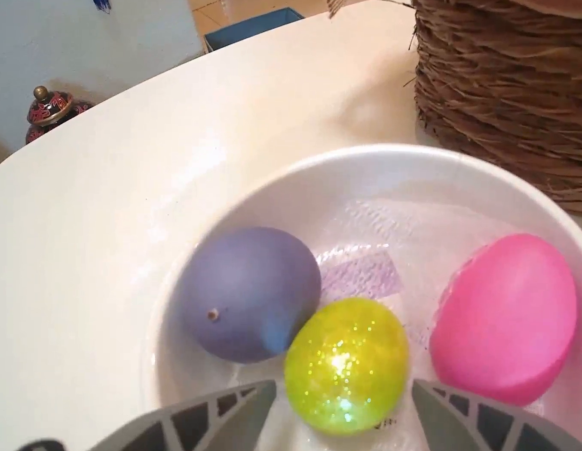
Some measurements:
What's the range from the camera to the spot at 58,241? Tell me briefly.
Close to 23.9 cm.
Estimate, in the real 3D scene, the distance from the spot at 93,230 to the spot at 348,160. Tell me briefly.
Around 15.9 cm.
Identify whichever of the spot at 148,364 and the spot at 93,230 lies farther from the camera. Answer in a sentence.
The spot at 93,230 is the farther one.
Camera distance of the spot at 497,277? Tell me briefly.
10.9 cm, roughly.
Work out how far the spot at 148,364 is from the spot at 497,277. Tell me briefly.
About 10.1 cm, straight-line.
What's the depth to the spot at 348,160? Answer in a sentence.
Its depth is about 15.5 cm.
Camera distance of the spot at 128,96? Answer in a sentence.
It's about 32.8 cm away.
